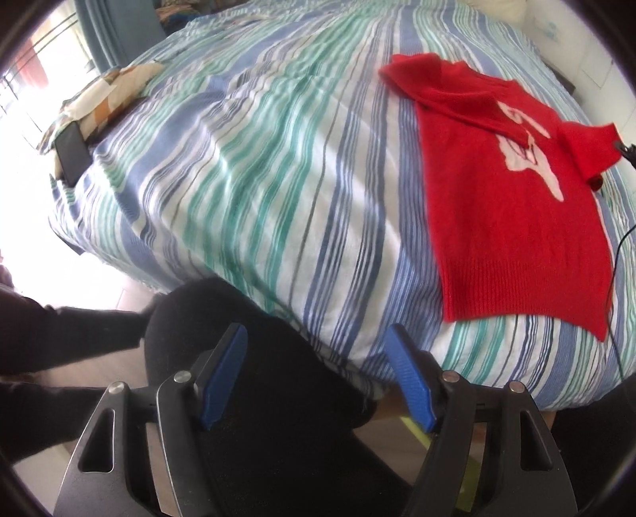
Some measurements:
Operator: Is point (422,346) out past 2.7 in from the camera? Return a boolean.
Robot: true
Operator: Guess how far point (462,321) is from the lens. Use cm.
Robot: around 16.5 cm
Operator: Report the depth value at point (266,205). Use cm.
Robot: around 19.5 cm
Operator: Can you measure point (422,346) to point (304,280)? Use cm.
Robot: around 10.6 cm
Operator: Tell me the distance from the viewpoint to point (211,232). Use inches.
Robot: around 7.6 in
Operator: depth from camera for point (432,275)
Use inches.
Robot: around 6.8 in
